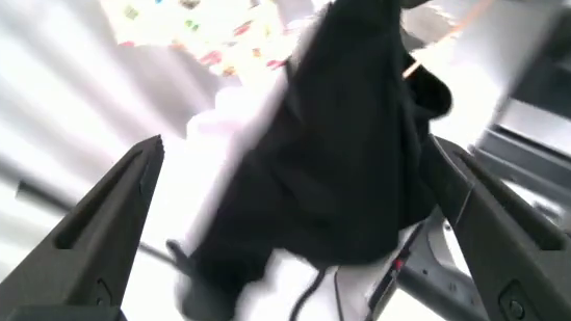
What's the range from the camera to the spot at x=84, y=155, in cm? 131.3 centimetres
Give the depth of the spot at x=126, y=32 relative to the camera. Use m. 0.837 metres
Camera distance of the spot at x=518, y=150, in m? 0.475 metres
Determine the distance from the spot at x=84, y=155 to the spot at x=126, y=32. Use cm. 69.9 centimetres
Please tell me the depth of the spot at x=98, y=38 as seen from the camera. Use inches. 45.2 inches
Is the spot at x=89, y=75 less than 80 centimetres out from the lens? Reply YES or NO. NO
